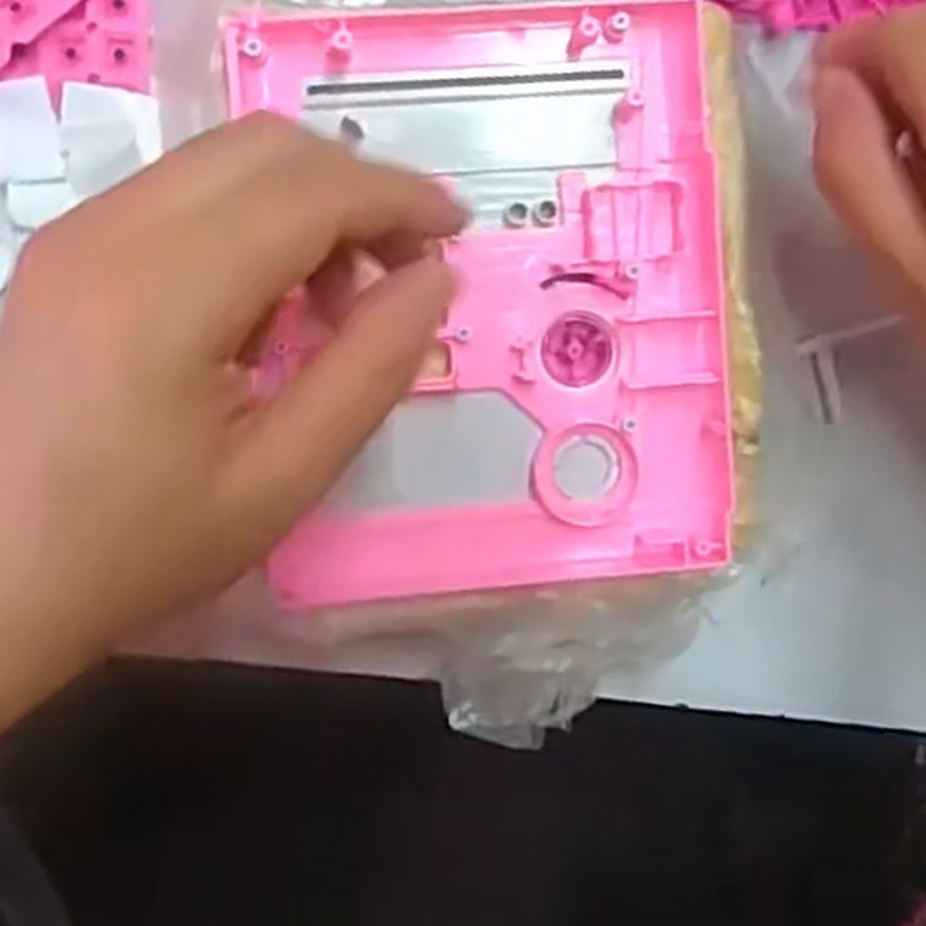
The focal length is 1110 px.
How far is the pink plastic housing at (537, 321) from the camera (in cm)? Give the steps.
Edge pixels: (487, 3), (487, 592)
Actual span ≈ 16.9 cm
Span in the image = 592 - 3 = 589 px
Distance = focal length · actual span / span in the image = 1110 · 16.9 / 589 = 31.8 cm
